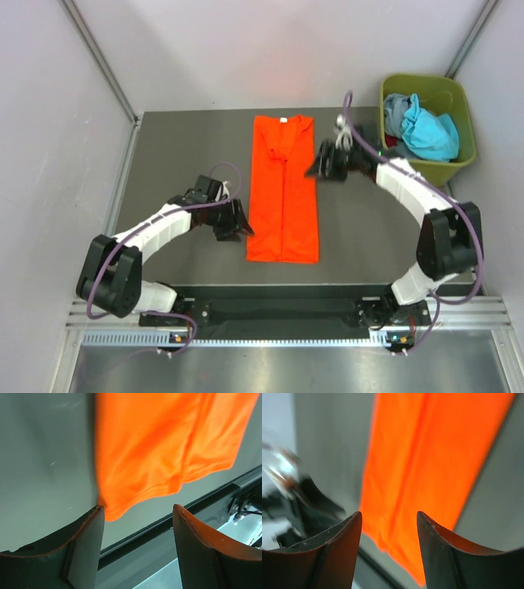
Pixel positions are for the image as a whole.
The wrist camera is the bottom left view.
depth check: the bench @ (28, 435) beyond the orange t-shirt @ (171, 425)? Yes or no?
No

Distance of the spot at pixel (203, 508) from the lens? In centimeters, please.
38.2 centimeters

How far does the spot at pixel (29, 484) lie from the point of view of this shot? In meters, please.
0.155 meters

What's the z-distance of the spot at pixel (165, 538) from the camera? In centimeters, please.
35.0 centimeters

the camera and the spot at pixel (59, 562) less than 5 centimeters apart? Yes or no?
No

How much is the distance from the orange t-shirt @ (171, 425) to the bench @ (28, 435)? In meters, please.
0.121 meters

